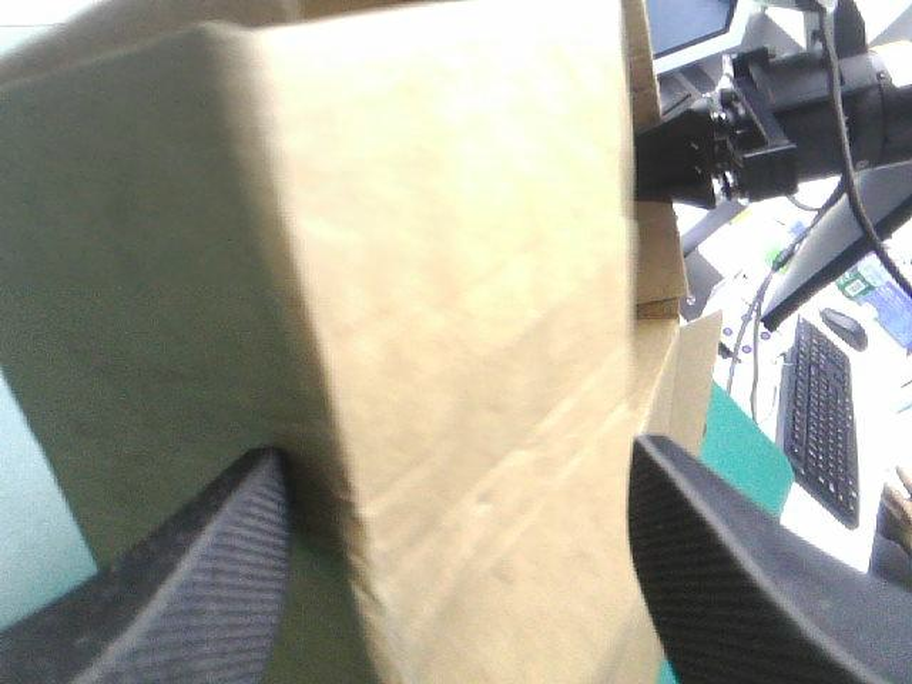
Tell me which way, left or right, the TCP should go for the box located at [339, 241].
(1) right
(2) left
2
